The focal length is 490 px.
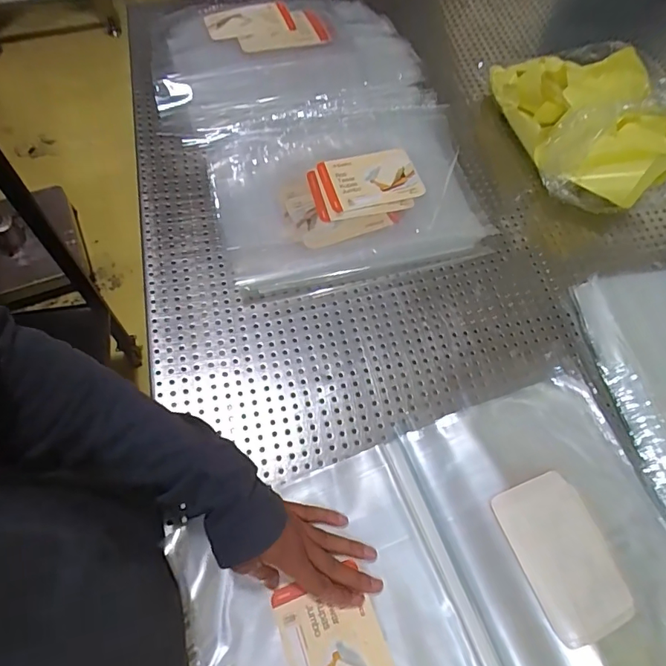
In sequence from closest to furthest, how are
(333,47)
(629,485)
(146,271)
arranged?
(629,485) < (146,271) < (333,47)

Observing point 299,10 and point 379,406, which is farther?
point 299,10

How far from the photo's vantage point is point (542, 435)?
0.51 m

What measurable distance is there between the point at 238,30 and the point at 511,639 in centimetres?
80.4

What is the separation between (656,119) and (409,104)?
0.33m

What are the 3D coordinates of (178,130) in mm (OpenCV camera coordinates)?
(-207, -272, 652)

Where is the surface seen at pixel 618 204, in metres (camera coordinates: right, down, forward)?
(0.359, -0.161, 0.610)

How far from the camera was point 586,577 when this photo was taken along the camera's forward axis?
44.2 centimetres

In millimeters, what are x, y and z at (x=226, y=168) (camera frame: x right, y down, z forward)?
(-139, -214, 630)

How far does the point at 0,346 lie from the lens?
1.055ft

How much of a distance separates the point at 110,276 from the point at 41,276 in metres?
0.20

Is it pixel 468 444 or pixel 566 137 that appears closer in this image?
pixel 468 444

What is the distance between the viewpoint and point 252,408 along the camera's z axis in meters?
0.53

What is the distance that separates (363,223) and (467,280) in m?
0.15

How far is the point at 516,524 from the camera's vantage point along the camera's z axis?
18.05 inches

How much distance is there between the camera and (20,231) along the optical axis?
4.347 feet

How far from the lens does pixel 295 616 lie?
43.1 cm

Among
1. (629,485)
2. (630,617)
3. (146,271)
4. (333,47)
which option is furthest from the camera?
(333,47)

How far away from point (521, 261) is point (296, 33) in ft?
1.52

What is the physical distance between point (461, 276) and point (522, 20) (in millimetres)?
575

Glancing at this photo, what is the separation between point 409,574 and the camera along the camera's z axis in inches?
17.91

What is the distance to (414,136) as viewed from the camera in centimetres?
67.7

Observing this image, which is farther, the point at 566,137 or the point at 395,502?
the point at 566,137
